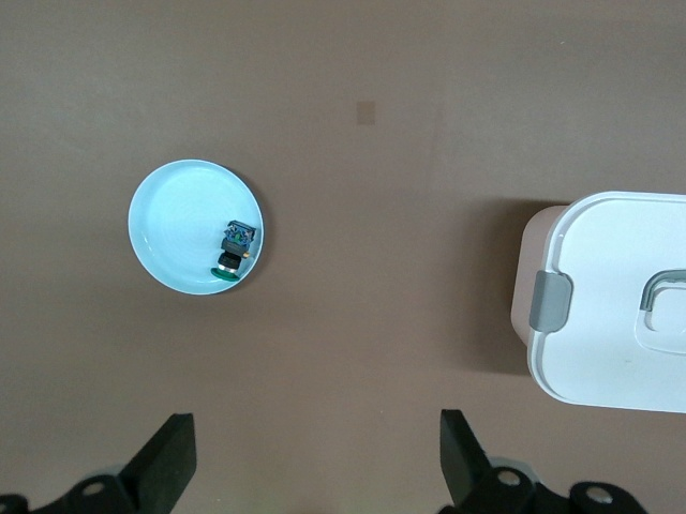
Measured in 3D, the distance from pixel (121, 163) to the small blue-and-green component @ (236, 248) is 20.1 cm.
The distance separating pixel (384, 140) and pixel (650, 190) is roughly 36.6 cm.
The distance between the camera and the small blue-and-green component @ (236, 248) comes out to 55.5 cm.
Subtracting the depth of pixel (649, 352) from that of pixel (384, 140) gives 10.5 cm.
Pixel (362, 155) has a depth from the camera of 55.7 cm.
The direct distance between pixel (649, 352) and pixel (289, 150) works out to 48.8 cm.
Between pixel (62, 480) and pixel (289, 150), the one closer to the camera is pixel (289, 150).
